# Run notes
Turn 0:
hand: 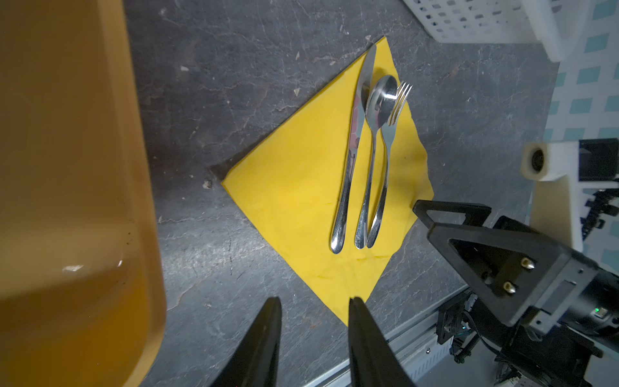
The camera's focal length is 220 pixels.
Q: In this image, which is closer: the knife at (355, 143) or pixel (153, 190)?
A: pixel (153, 190)
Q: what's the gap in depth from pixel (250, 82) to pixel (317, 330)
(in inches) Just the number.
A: 3
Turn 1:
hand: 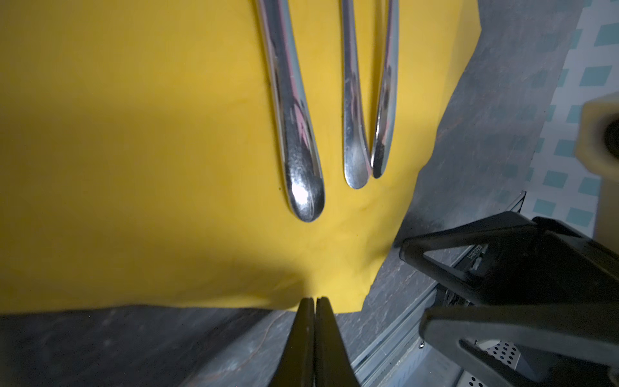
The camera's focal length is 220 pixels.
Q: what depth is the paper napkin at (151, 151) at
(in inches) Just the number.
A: 2
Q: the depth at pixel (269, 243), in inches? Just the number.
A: 3
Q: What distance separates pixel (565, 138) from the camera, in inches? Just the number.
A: 17
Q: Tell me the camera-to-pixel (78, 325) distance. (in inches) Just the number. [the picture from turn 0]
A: 5
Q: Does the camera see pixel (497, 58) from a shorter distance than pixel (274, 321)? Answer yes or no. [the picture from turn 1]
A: no
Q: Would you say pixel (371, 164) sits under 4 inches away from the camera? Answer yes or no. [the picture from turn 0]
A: no
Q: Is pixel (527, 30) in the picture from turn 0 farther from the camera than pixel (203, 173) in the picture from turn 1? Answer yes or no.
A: yes
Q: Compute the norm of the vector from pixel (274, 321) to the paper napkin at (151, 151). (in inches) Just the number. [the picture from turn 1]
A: 3
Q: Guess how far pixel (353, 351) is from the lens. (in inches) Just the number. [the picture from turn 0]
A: 3
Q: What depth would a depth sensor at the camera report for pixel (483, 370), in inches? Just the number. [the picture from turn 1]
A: 4
